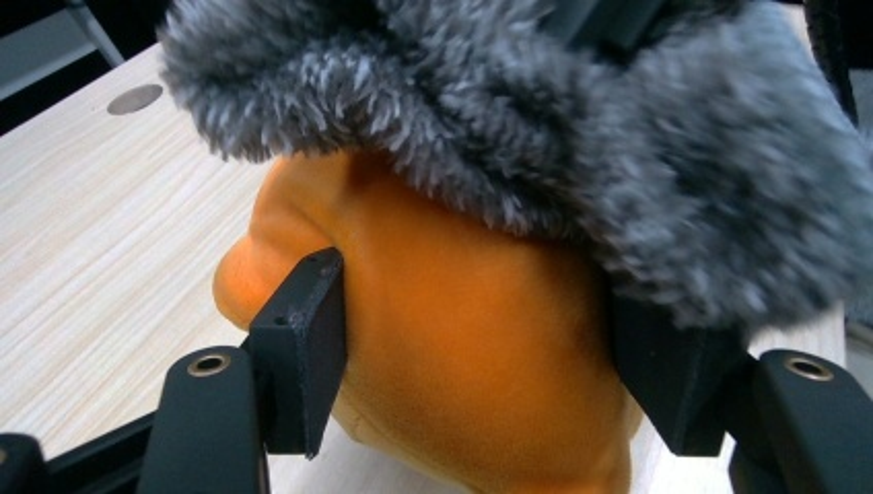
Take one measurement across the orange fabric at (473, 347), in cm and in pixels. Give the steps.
True size ≈ 9.6 cm
Opposite edges: (247, 235), (631, 425)
Size in pixels = √((631 - 247)² + (425 - 235)²) = 428 px
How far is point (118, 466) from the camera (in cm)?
6.2
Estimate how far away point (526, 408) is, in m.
0.09
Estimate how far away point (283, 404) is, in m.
0.07
